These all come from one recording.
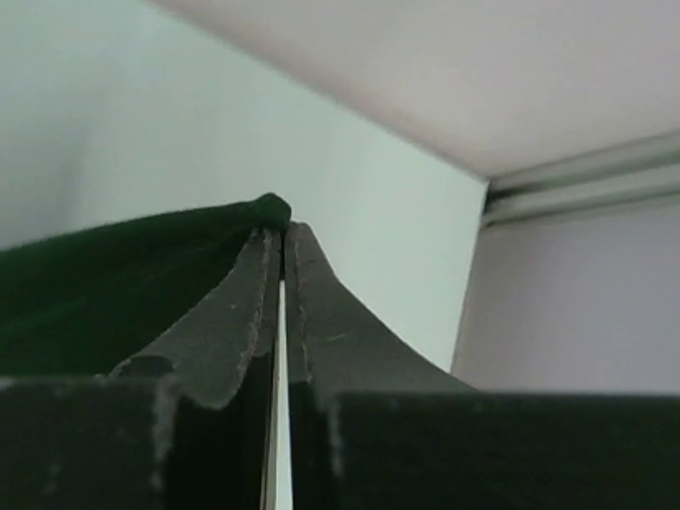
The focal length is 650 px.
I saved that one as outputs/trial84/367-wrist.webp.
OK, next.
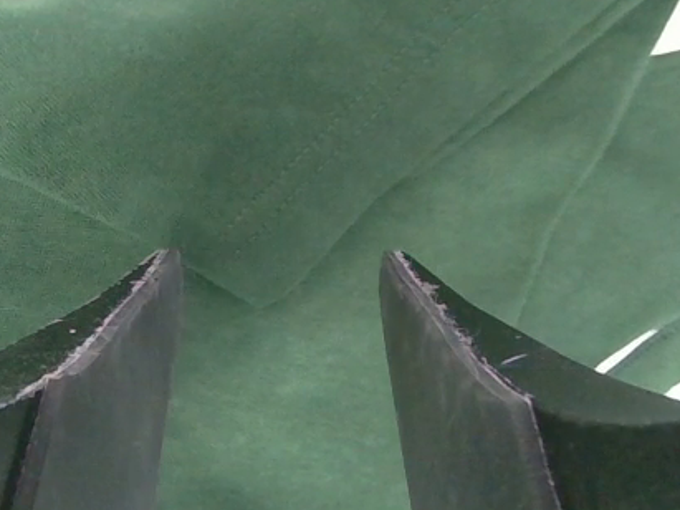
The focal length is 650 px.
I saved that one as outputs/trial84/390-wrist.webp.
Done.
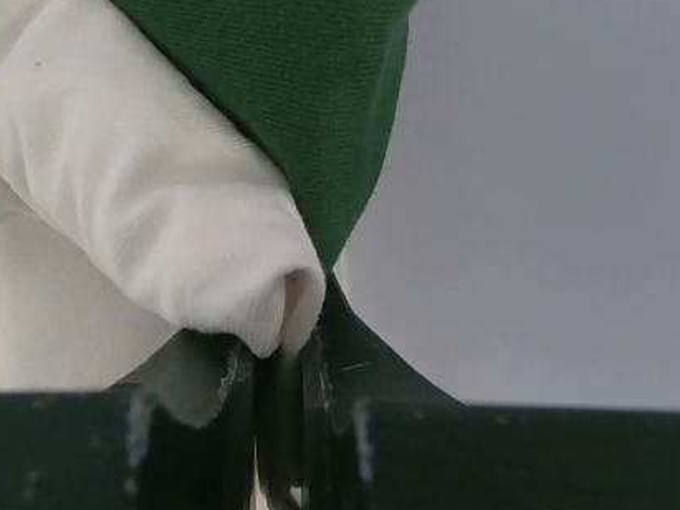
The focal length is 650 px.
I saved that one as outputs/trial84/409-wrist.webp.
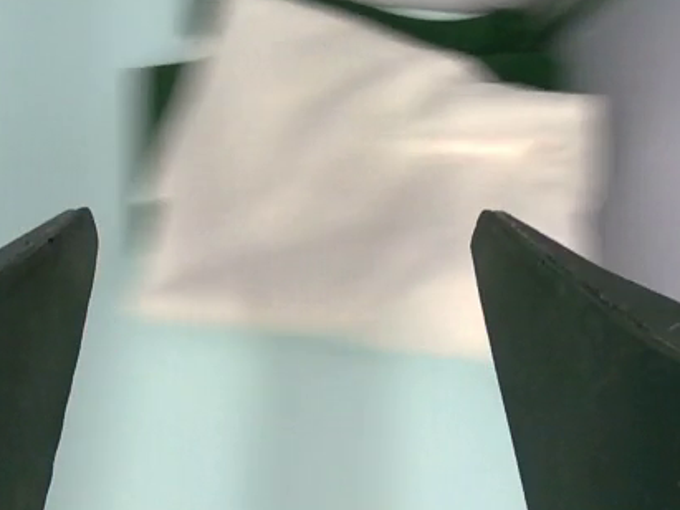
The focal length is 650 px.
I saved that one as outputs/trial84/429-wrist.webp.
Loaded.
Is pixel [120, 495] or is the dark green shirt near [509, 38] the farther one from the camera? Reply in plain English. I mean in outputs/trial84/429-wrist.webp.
Of pixel [120, 495] and the dark green shirt near [509, 38], the one with the larger depth is the dark green shirt near [509, 38].

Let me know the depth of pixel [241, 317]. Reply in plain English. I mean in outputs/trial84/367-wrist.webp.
The camera depth at pixel [241, 317] is 9.5 cm.

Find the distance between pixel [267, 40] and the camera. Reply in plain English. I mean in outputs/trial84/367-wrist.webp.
From the look of it, pixel [267, 40] is 38.0 cm from the camera.

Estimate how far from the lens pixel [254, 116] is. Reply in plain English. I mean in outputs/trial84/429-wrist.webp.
In camera coordinates, pixel [254, 116] has a depth of 47.6 cm.

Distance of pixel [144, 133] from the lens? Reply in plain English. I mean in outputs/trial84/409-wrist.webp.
The distance from the camera to pixel [144, 133] is 12.9 cm.

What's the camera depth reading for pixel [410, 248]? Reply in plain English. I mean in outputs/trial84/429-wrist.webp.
From the lens, pixel [410, 248] is about 48.7 cm away.

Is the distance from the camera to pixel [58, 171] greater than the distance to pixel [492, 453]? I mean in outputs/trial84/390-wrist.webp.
yes

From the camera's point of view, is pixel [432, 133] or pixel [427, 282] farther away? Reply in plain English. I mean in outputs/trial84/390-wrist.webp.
Of pixel [427, 282] and pixel [432, 133], the more remote from the camera is pixel [432, 133].

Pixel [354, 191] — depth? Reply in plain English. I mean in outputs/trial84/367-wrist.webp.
The depth of pixel [354, 191] is 45.0 cm.

